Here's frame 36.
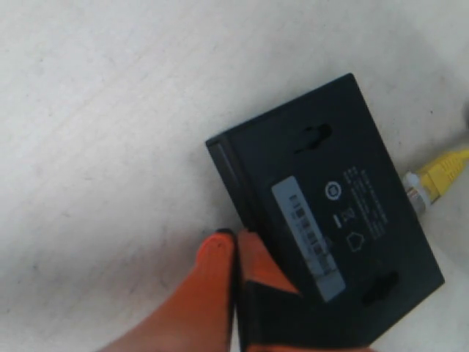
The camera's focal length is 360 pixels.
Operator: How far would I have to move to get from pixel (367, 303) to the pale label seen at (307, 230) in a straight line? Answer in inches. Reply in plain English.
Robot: The estimated distance from the pale label seen at (307, 230) to pixel (367, 303) is 1.3 inches.
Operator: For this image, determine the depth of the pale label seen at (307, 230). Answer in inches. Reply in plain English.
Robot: Seen from the camera, the pale label seen at (307, 230) lies at a depth of 4.2 inches.
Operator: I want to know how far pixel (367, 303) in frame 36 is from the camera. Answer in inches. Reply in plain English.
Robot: Pixel (367, 303) in frame 36 has a depth from the camera of 4.6 inches.
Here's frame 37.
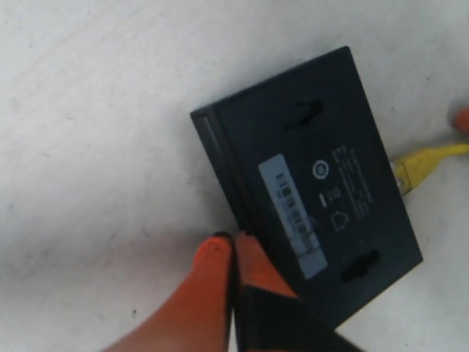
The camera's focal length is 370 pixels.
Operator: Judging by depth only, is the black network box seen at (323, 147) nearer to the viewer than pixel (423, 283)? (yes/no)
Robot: Yes.
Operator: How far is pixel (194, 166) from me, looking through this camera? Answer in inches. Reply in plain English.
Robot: The distance between the lens and pixel (194, 166) is 5.0 inches.
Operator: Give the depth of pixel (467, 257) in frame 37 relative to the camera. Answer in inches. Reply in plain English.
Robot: Along the camera's viewing axis, pixel (467, 257) in frame 37 is 7.4 inches out.
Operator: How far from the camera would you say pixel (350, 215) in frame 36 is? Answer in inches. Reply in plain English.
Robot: The camera sees pixel (350, 215) in frame 36 at a depth of 4.5 inches.
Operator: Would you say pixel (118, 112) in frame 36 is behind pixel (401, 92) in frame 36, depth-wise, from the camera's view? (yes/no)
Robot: No.
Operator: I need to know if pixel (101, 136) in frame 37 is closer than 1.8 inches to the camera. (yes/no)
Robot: No.
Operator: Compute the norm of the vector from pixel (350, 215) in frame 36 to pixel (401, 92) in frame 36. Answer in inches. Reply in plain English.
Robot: Measured point to point, pixel (350, 215) in frame 36 and pixel (401, 92) in frame 36 are 2.8 inches apart.
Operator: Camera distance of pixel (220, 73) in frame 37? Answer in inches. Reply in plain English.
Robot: Judging by eye, pixel (220, 73) in frame 37 is 5.1 inches from the camera.
